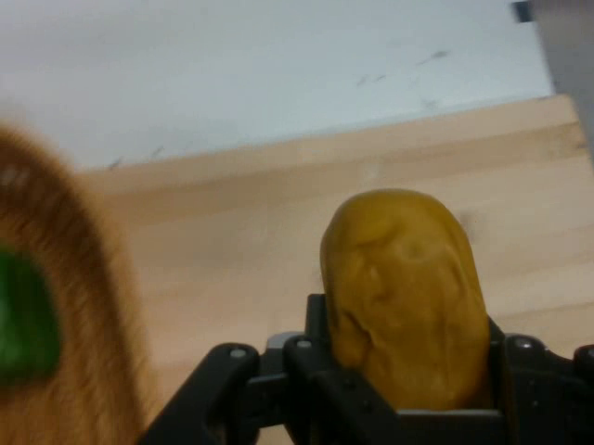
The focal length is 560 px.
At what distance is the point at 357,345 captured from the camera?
136 mm

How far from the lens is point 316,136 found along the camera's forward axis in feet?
1.270

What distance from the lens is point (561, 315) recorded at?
360 millimetres

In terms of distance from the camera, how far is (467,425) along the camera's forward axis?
10.9cm

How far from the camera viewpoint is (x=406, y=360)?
0.433 ft

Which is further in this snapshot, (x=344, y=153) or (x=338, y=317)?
(x=344, y=153)

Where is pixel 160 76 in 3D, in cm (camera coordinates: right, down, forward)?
(-9.7, -10.3, 39.8)

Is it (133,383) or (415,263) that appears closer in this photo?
(415,263)

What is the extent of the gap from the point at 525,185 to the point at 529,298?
0.247ft

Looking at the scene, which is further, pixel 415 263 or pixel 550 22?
pixel 550 22

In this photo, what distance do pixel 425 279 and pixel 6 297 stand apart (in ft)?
0.810

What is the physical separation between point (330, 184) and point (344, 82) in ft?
0.254

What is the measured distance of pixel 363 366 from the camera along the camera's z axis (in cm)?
13.4

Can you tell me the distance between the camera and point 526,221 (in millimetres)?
373

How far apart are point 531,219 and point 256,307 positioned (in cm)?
19.0

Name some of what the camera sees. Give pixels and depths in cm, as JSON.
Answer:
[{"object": "yellow potato", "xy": [406, 295], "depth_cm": 13.3}]

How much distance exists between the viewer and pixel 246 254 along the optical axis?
36.7 centimetres

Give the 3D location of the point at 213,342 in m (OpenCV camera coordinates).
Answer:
(-0.053, 0.076, 0.353)
